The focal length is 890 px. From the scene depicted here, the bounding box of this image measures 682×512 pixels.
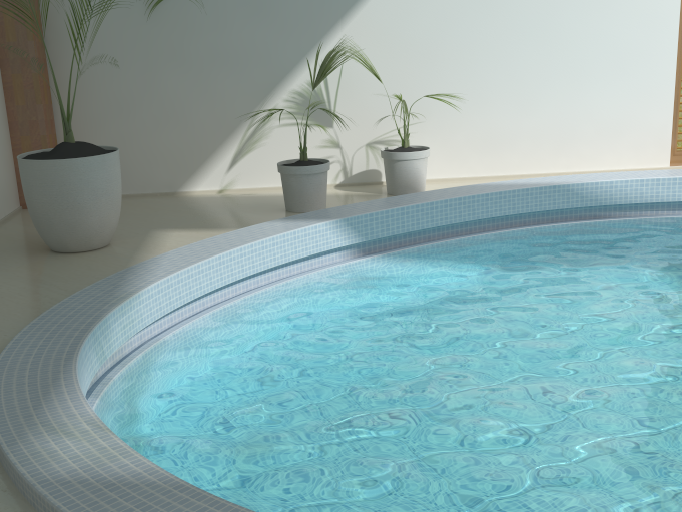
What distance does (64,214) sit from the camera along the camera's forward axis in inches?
226

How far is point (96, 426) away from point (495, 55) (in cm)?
562

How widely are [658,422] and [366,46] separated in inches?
188

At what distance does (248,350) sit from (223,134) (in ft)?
11.3

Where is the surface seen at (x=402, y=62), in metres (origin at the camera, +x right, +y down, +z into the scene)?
(0.52, -1.66, 7.69)

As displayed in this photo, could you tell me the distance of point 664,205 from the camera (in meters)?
7.44

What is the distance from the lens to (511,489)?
323 cm

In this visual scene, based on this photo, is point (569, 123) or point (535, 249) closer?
point (535, 249)

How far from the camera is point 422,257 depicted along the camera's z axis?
21.2 feet

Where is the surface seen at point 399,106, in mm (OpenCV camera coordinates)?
(505, -1297, 7787)

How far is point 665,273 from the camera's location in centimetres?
583

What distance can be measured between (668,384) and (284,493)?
1.93 m

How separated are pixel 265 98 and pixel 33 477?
17.6ft

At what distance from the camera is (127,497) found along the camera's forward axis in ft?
8.57

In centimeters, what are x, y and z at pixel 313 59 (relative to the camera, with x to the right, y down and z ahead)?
(-23, -167, 764)

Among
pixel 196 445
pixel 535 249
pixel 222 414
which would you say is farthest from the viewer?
pixel 535 249

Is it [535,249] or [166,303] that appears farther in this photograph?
[535,249]

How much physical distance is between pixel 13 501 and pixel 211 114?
210 inches

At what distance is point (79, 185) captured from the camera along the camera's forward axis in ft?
18.7

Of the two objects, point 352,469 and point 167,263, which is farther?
point 167,263

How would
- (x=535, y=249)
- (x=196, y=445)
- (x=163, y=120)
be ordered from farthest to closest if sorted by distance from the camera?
1. (x=163, y=120)
2. (x=535, y=249)
3. (x=196, y=445)

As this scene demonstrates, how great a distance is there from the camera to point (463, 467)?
3403mm

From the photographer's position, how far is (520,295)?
216 inches
